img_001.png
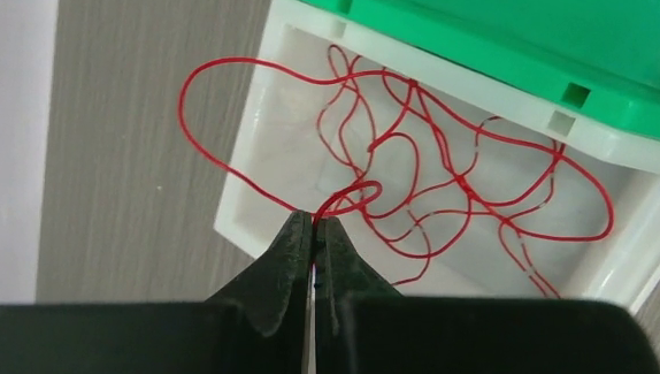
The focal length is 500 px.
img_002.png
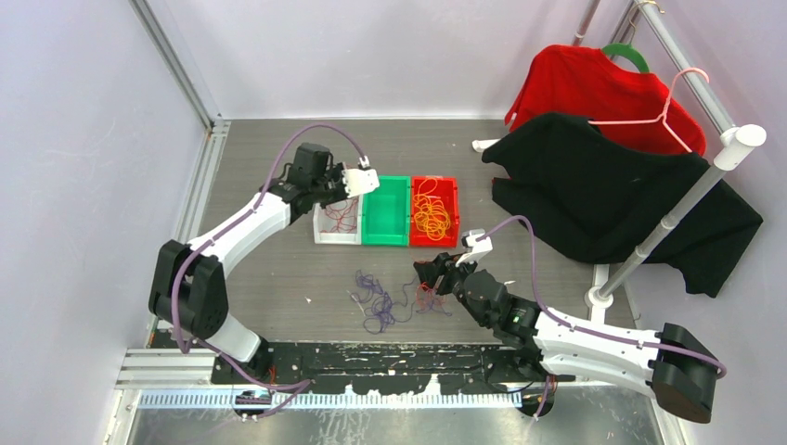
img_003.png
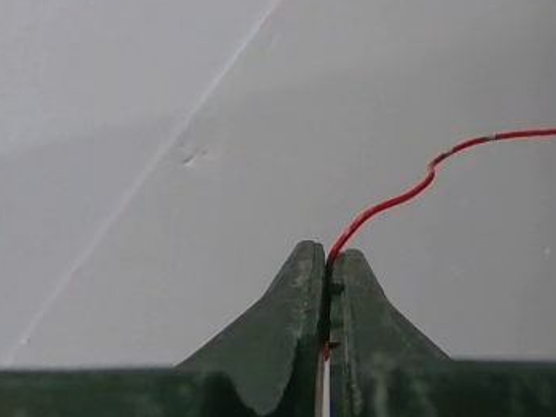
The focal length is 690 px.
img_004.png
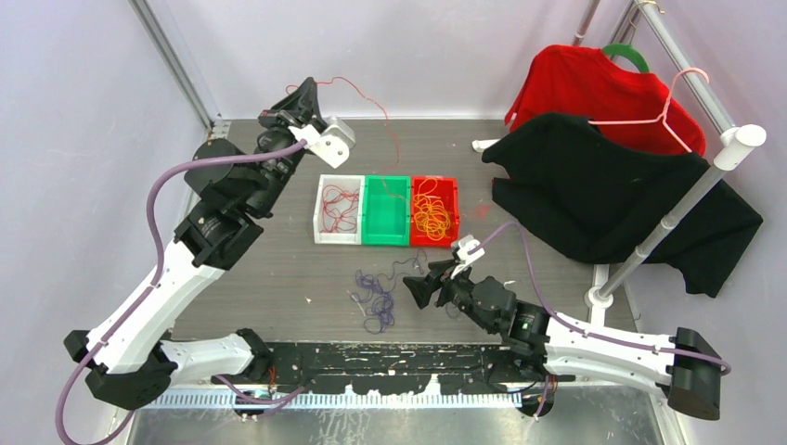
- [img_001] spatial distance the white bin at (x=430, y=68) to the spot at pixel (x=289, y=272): 4.3 inches.
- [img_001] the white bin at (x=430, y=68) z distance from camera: 7.0 inches.
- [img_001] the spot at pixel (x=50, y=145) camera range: 18.1 inches.
